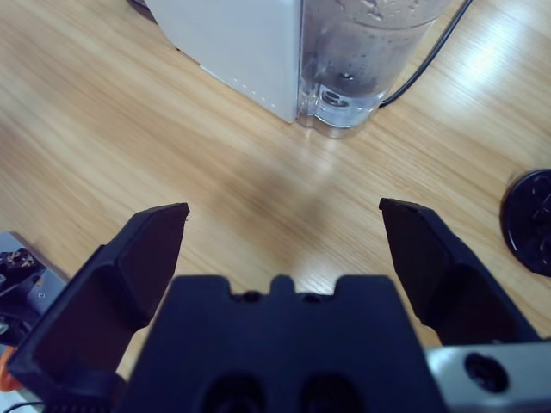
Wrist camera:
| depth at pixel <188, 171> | 27.6 centimetres |
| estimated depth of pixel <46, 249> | 27.1 centimetres |
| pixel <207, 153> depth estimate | 27.8 centimetres |
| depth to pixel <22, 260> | 24.5 centimetres |
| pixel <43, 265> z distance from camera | 25.9 centimetres |
